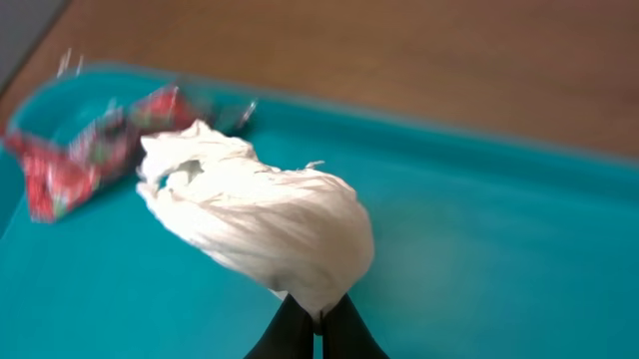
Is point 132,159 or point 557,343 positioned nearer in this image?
point 557,343

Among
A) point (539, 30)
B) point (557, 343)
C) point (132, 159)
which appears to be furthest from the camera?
point (539, 30)

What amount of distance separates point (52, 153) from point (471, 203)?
0.228 meters

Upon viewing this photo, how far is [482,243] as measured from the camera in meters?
0.163

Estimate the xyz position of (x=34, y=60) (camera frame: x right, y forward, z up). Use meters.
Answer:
(-0.197, 0.224, 0.082)

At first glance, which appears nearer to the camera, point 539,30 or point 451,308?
point 451,308

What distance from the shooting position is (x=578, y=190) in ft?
0.543

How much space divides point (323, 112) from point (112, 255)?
0.140m

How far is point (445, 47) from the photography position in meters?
0.200

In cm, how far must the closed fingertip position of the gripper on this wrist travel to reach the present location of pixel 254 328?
8.2

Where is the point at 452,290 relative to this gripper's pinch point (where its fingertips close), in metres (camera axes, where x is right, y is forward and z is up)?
(0.067, 0.063, -0.020)

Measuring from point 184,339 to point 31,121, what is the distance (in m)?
0.157

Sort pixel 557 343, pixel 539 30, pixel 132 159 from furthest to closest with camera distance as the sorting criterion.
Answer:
pixel 539 30, pixel 132 159, pixel 557 343

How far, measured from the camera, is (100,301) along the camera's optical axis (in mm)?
169

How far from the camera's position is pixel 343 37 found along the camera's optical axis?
0.209 m

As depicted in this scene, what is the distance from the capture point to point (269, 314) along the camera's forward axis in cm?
16.1

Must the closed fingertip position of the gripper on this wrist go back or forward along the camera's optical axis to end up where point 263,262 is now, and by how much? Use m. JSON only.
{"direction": "back", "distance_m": 0.018}

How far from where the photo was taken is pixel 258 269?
78 mm

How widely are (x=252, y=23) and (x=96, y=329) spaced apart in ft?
0.665

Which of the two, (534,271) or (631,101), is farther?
(631,101)

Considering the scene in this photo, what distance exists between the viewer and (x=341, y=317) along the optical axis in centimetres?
6.9

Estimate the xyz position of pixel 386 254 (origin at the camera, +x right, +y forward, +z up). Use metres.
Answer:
(0.036, 0.165, -0.039)

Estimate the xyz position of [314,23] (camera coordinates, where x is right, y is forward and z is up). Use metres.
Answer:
(-0.002, 0.214, 0.103)

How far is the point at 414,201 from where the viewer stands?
0.563ft

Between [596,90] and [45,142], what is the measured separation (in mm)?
327

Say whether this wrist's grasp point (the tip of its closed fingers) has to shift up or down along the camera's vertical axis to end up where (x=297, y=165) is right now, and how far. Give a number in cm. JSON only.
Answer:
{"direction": "up", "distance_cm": 4.2}

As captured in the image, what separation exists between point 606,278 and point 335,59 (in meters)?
0.184
